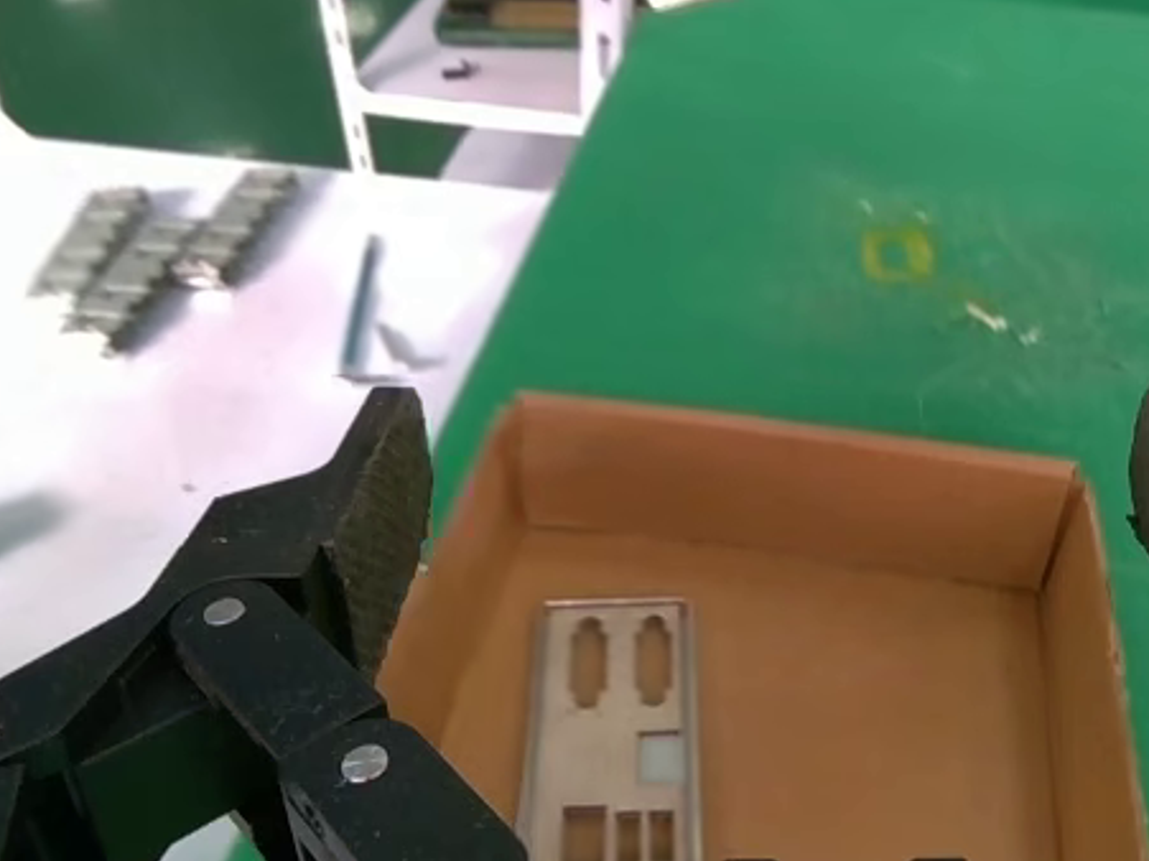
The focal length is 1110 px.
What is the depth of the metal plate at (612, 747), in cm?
30.4
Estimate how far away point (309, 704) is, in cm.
9.3
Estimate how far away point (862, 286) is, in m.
0.476
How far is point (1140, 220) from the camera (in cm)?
52.0
